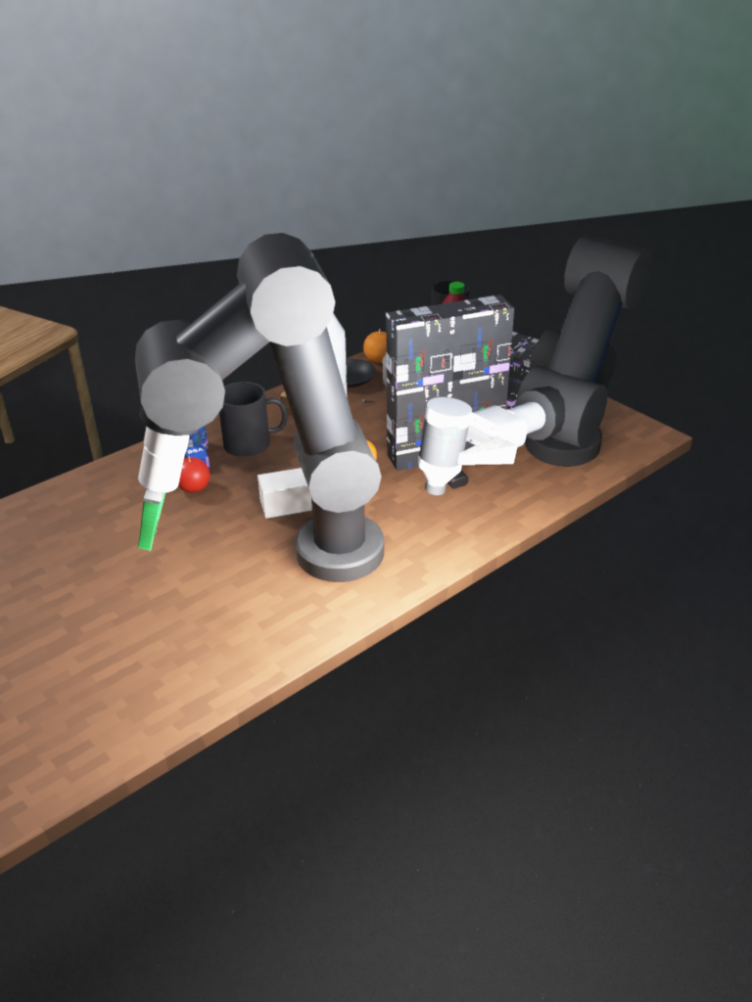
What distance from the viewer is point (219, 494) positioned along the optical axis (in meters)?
1.651

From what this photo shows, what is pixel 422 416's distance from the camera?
164.9 cm

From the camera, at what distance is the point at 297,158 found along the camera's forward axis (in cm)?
389.3

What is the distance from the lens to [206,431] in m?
1.746

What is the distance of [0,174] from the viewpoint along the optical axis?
11.942 feet

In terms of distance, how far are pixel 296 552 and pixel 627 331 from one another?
92.26 inches

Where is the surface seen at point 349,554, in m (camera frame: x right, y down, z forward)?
(-0.041, 0.082, 1.463)

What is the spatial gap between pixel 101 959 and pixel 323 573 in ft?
2.613

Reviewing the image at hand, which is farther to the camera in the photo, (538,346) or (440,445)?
(538,346)

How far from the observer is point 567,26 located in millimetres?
3870

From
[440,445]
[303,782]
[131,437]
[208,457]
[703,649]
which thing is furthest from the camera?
[131,437]

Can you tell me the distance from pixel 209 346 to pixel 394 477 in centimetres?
55.4

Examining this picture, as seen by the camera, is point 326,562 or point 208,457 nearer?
point 326,562

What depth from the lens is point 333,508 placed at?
1.386m

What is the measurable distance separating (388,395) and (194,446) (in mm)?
368

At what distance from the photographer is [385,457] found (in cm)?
173.6

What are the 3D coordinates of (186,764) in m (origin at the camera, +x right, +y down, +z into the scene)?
(-0.387, 0.540, 1.956)

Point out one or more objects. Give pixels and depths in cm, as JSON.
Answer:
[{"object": "box", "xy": [284, 493], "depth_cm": 157.5}, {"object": "bottle", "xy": [443, 441], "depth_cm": 131.7}]
